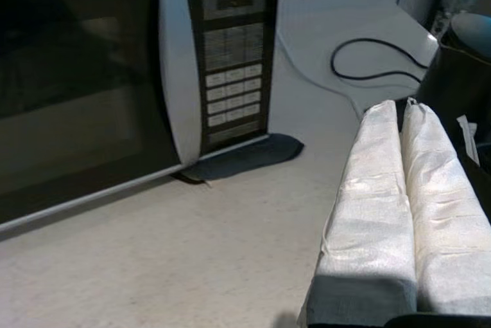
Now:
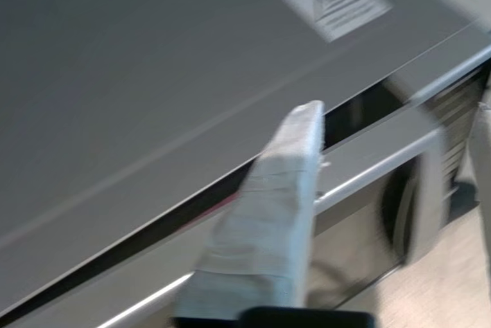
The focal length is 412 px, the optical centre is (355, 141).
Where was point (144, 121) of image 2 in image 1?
out of view
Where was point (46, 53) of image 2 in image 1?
out of view
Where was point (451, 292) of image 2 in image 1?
[238, 225]
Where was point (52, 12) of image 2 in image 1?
out of view
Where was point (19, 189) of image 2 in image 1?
out of view
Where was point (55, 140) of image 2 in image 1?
out of view
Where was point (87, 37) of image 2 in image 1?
out of view
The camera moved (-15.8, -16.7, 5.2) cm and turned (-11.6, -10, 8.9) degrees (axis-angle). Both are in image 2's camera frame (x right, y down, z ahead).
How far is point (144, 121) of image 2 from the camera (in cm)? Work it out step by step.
In image 1: out of view, so can't triangulate
Depth ≈ 29.2 cm
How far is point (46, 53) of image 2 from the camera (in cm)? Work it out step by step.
In image 1: out of view, so can't triangulate
Depth ≈ 35.0 cm
